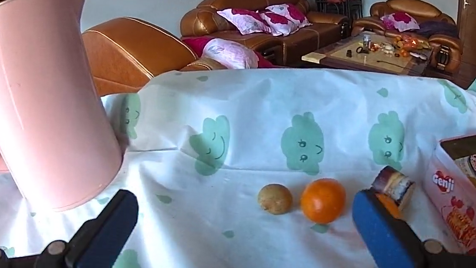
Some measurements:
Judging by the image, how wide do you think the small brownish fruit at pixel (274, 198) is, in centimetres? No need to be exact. 3 cm
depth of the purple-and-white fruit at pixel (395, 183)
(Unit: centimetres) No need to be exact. 18 cm
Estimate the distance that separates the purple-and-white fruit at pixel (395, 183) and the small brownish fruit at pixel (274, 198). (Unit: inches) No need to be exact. 4 in
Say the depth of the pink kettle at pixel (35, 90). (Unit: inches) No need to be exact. 7 in
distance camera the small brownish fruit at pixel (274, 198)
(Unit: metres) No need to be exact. 0.19 m
